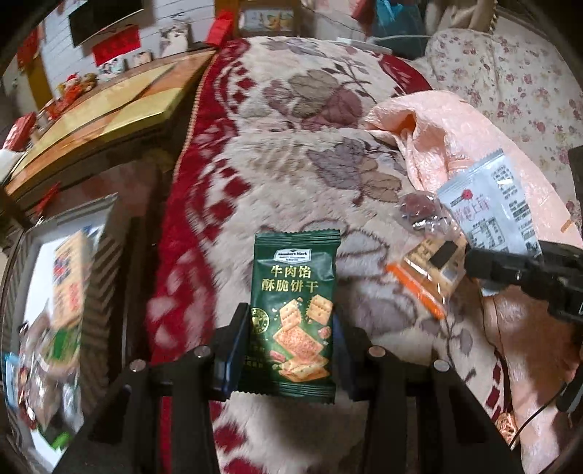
I need the 3D location of the green packet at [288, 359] in the camera's coordinate frame (x right, y up, z forward). What is it in cm?
(0.0, -5.3, 10.0)
